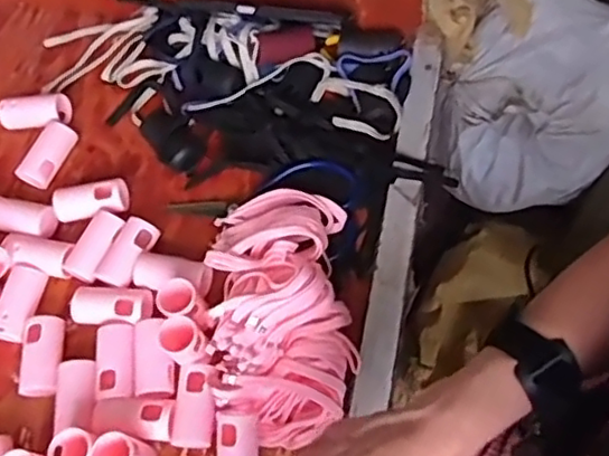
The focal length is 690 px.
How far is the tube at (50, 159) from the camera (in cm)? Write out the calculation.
Edge pixels: (67, 125), (28, 184)
Actual span ≈ 6.9 cm
Span in the image = √((67 − 28)² + (184 − 125)²) = 71 px
Distance = focal length × actual span / span in the image = 690 × 6.9 / 71 = 67.1 cm
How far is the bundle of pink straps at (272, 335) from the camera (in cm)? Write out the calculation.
Edge pixels: (275, 189), (295, 450)
Actual span ≈ 21.5 cm
Span in the image = √((295 − 275)² + (450 − 189)²) = 262 px
Distance = focal length × actual span / span in the image = 690 × 21.5 / 262 = 56.6 cm
